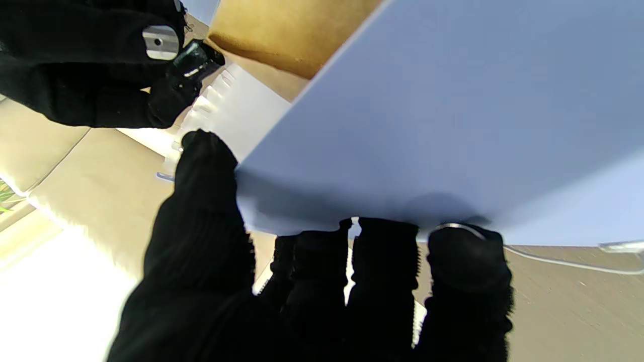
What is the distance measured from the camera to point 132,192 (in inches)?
20.18

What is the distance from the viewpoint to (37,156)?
1.709 ft

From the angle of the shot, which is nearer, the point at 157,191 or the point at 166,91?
the point at 166,91

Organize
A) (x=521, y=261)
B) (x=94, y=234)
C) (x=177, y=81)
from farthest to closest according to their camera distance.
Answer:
(x=94, y=234) > (x=521, y=261) > (x=177, y=81)

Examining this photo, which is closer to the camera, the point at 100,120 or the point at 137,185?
the point at 100,120

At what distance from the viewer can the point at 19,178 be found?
1.634 ft

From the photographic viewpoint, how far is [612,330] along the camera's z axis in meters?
0.252

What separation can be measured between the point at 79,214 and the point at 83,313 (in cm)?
17.6

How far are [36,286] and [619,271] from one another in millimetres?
694

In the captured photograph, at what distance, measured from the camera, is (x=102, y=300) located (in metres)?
0.412

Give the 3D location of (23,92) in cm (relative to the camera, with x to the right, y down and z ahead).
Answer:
(-14.1, -4.6, 13.2)

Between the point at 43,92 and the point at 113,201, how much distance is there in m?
0.438

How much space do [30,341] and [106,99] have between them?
438mm

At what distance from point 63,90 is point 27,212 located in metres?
0.507

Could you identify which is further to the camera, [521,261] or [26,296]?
[26,296]

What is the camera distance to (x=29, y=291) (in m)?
0.408

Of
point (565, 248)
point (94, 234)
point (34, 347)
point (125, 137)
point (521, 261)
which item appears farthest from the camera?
point (125, 137)

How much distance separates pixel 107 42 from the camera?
119 millimetres

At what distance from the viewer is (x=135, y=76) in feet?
0.532

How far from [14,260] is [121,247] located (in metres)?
0.161

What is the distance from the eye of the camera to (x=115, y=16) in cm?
11.6

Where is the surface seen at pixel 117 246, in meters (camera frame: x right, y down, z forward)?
(-0.324, 0.101, 0.456)

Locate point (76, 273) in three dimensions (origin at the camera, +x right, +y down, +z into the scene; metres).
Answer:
(-0.371, 0.138, 0.429)
